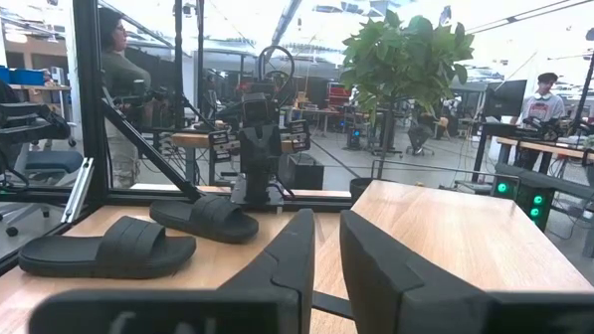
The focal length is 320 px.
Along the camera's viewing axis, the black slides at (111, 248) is 18 inches out.
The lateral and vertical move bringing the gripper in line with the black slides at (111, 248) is 11 inches to the left and 8 inches down.
